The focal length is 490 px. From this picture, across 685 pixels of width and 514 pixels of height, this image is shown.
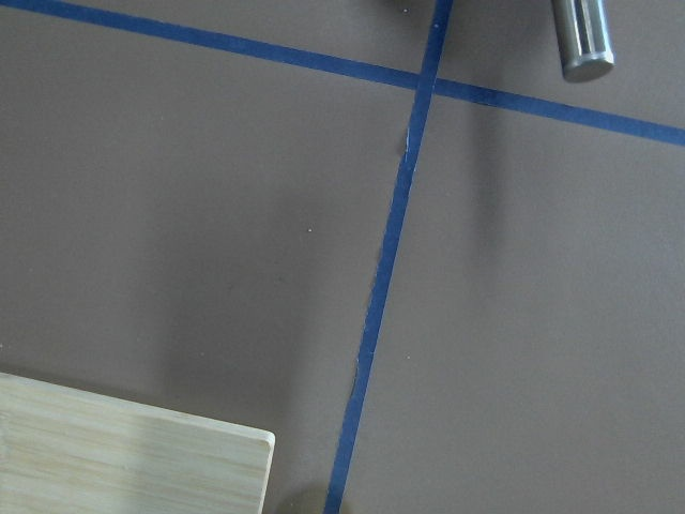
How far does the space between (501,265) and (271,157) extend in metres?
0.160

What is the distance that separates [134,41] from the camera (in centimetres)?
31.4

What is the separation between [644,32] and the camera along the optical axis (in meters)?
0.304

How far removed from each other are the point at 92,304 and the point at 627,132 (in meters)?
0.355

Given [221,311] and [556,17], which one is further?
[221,311]

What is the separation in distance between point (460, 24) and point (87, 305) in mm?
296

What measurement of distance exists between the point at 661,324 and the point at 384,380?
17.7 cm

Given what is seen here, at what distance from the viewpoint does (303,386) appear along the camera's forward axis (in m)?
0.316

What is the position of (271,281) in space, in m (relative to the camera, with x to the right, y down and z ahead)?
(-0.046, 0.016, 0.315)

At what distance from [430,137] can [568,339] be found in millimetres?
153

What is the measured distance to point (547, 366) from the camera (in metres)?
0.311

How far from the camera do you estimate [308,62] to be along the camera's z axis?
0.310 m

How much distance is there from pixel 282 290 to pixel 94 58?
19.0 centimetres

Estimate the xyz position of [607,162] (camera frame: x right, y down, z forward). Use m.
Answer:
(0.163, -0.058, 0.307)

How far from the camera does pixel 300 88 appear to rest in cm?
31.1

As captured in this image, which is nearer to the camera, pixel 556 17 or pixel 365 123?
pixel 556 17

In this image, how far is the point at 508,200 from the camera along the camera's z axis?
30.9cm

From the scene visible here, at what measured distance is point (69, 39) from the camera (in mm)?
315

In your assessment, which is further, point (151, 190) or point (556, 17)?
point (151, 190)

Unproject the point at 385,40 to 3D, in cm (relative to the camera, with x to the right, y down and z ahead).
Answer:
(2.6, -13.4, 30.9)

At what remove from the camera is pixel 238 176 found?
1.030 feet
